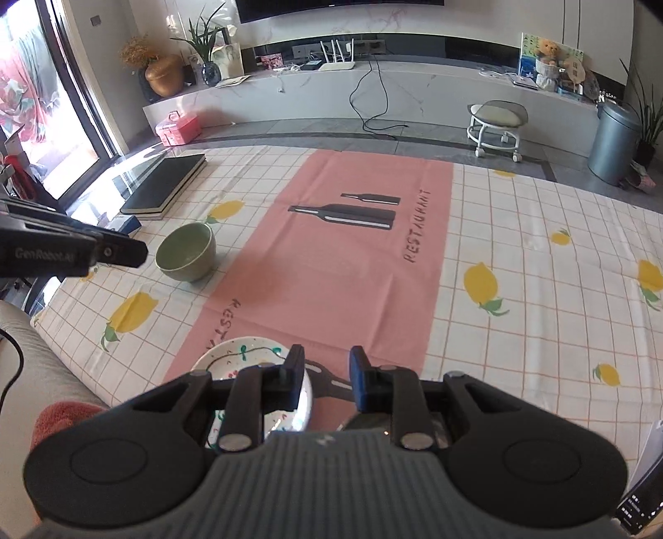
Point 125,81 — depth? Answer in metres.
I'd say 1.779 m.
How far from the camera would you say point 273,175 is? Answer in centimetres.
I'd estimate 59.8 cm.
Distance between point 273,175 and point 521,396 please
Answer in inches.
Around 22.3 in, point to point.
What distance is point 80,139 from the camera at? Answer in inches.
Depth: 72.1 in.
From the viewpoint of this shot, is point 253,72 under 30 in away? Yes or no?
no
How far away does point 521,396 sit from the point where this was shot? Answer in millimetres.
Somewhere near 272 mm.
